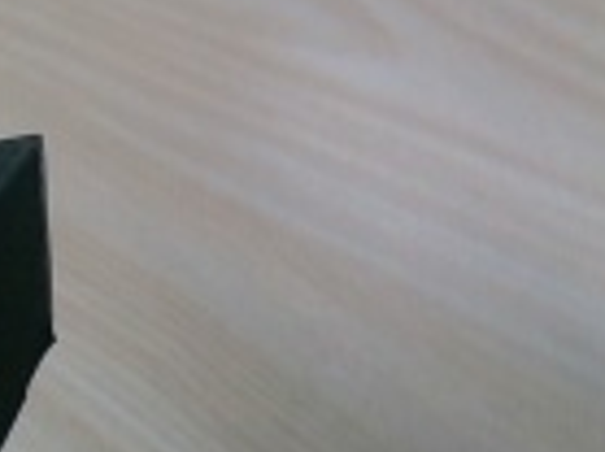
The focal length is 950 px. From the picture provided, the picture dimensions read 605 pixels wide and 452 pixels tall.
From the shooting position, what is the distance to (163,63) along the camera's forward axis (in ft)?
0.72

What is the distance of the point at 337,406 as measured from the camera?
179 mm

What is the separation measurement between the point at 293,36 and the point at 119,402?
0.09 metres

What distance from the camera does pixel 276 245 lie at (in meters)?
0.20

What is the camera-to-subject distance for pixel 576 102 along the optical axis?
0.20 meters

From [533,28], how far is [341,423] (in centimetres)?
10.0

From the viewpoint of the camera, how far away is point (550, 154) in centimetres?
19.8

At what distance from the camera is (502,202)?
19.4 cm

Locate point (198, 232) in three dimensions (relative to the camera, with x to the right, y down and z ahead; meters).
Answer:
(-0.022, 0.001, 0.198)

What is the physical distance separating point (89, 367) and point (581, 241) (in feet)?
0.33

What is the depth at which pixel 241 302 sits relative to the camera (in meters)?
0.19

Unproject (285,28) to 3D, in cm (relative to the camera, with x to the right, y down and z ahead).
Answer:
(-0.4, -4.7, 22.0)

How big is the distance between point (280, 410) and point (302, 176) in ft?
0.16

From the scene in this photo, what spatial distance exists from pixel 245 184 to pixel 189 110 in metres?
0.02

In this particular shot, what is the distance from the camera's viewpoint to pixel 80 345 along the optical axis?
190mm

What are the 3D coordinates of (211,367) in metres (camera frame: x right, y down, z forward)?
(-0.017, 0.027, 0.185)

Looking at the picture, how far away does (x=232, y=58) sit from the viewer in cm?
21.8
